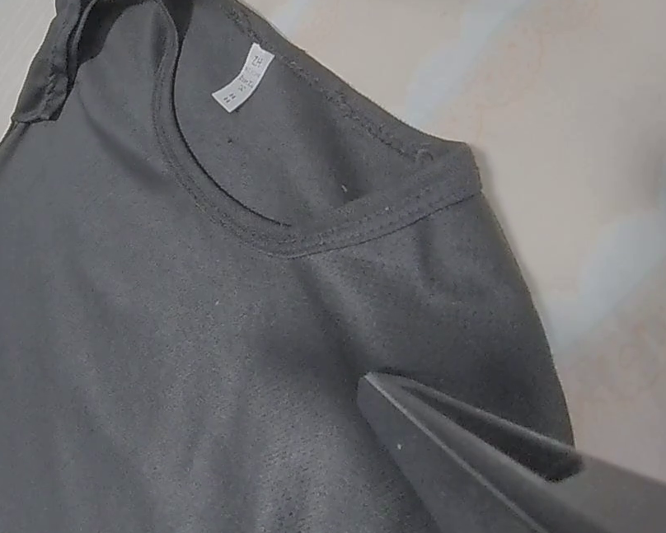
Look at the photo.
Operator: Which is closer to where the photo was taken from, the surface at 61,82 or the surface at 361,390? Tell me briefly.
Robot: It's the surface at 361,390.
Operator: Could you check which is nearer to the camera, the surface at 120,94 or the surface at 268,11? Tell me briefly.
Robot: The surface at 268,11 is in front.
Operator: Camera-wise, the surface at 172,241 or the surface at 34,266, which is closer? Tell me briefly.
Robot: The surface at 172,241 sits closer.
Operator: Let me know the depth of the surface at 490,133. (Unit: centimeters) Tell me briefly.
Robot: Depth: 12.5 centimetres.
Operator: Quick check: how far is the surface at 120,94 from the surface at 34,266? (Unit: centimeters) Tell me briefly.
Robot: Just about 12.7 centimetres.
Operator: The surface at 268,11 and the surface at 61,82: distance? (Unit: centimeters) Tell me briefly.
Robot: About 19.4 centimetres, straight-line.
